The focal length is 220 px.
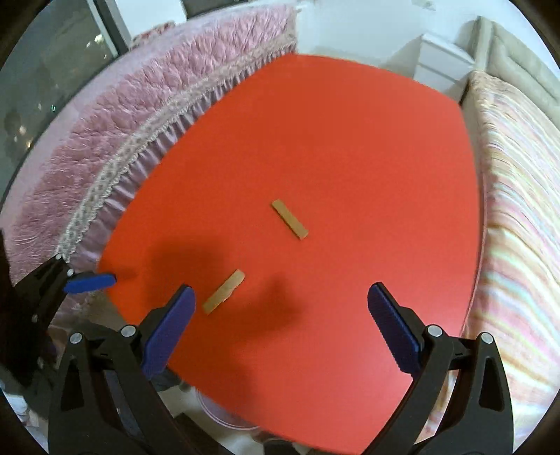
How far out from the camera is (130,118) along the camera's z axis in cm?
27.2

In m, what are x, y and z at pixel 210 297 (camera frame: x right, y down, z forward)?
(-0.080, 0.081, 0.229)

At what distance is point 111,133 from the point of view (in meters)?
0.25

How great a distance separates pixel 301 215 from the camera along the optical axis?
26.2cm

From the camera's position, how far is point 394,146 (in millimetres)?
292

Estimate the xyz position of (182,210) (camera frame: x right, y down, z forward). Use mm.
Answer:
(-142, -24, 290)

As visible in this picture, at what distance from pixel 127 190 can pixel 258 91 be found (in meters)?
0.34

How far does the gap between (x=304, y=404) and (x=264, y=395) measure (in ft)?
0.15

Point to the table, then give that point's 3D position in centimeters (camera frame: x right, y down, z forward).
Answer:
[350, 140], at (11.0, -13.5, 30.5)

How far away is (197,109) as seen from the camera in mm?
390

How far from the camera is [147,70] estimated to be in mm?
241

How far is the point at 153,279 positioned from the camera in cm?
25.0

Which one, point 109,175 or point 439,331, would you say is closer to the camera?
point 439,331

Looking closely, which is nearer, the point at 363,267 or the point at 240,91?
the point at 363,267

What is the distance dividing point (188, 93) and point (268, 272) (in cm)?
37.6

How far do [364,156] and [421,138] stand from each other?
0.13 metres

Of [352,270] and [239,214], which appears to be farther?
[239,214]

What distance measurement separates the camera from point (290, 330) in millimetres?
208
